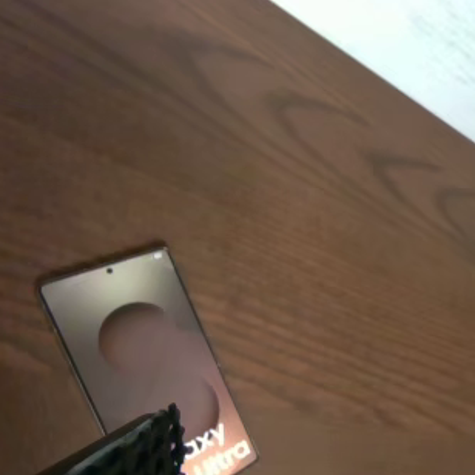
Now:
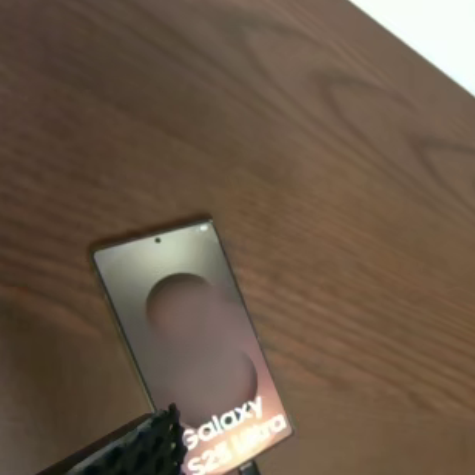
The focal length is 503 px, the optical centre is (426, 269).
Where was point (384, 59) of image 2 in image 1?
[339, 79]
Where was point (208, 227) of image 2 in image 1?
[163, 254]
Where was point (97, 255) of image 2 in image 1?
[45, 288]
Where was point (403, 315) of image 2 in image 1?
[366, 332]
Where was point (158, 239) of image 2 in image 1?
[109, 270]
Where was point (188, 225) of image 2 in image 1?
[142, 254]
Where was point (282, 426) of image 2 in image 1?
[246, 452]
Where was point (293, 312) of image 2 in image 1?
[254, 335]
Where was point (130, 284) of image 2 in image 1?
[81, 316]
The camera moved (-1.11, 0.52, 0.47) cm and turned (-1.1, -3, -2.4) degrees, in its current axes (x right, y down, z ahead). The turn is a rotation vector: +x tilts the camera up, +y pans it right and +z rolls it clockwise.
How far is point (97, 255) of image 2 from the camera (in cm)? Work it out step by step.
In image 1: (45, 288)
Lens distortion: too large to triangulate
Depth: about 29.9 cm
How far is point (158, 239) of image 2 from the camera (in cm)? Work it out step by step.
In image 1: (109, 270)
Lens distortion: small
Without the rotation = (109, 270) rotated by (1.1, 3, 2.4) degrees = (145, 248)
Parallax in x = 145 - 158 = -13 px
Pixels from centre = 145 - 426 = -281 px
Depth = (focal length * move right - pixels from centre * move ahead) / parallax = (503 * (-1.11) - (-281) * 0.47) / (-13) = (-558.33 - (-132.07)) / (-13) = -426.26 / (-13) = 32.8 cm
